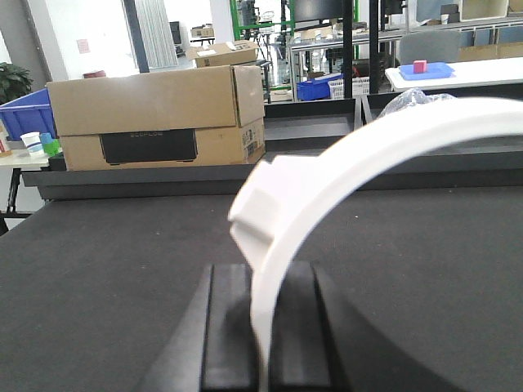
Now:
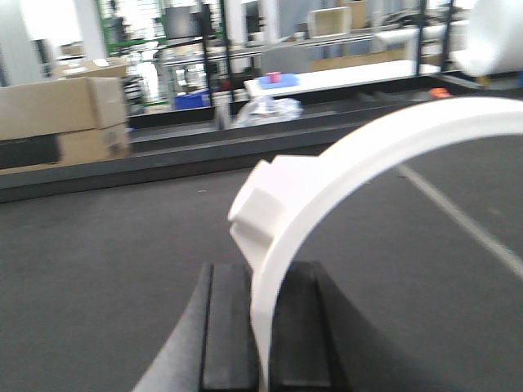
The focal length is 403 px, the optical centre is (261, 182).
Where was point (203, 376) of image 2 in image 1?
on the gripper
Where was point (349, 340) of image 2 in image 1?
on the gripper
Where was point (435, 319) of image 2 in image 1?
[441, 321]
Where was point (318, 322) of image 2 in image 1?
on the gripper
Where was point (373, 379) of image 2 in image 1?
on the gripper
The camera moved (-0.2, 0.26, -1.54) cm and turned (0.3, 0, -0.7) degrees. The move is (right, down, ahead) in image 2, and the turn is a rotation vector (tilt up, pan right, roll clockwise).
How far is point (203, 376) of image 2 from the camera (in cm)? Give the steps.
Same point in image 1: it moves with the camera, so can't triangulate
Estimated depth ≈ 7.2 cm
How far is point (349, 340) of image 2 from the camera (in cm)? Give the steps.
Same point in image 1: it moves with the camera, so can't triangulate
Estimated depth ≈ 7.9 cm
